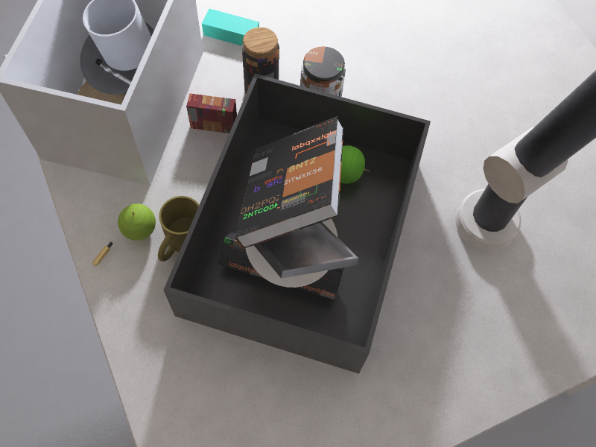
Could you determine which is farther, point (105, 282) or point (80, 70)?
point (80, 70)

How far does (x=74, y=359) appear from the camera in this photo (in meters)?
1.918

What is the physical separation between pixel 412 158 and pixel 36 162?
1.474 metres

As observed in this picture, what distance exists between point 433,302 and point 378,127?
1.000 feet

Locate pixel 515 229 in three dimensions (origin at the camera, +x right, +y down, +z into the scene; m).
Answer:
(0.358, 0.009, 1.093)

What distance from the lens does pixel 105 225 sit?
3.638 ft

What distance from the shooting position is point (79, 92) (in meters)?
1.131

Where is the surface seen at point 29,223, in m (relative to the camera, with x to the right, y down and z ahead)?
(-0.846, 0.001, 2.096)

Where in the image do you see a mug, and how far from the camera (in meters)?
(176,221), 1.112 meters

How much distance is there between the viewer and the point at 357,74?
1.261 meters

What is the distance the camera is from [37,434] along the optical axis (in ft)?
5.989

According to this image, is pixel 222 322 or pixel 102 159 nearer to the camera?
pixel 222 322

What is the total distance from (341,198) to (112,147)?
1.267 ft

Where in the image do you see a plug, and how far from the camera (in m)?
(102,254), 1.075 m

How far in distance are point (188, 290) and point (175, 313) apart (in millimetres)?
44

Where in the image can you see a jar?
(260,54)

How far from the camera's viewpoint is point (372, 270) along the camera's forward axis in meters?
1.087

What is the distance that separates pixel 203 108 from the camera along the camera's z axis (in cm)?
113.4

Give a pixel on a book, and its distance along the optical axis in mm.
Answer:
[293,184], 942 mm

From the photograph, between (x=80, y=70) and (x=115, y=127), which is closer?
(x=115, y=127)

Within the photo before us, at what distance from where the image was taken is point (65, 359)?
191.7cm
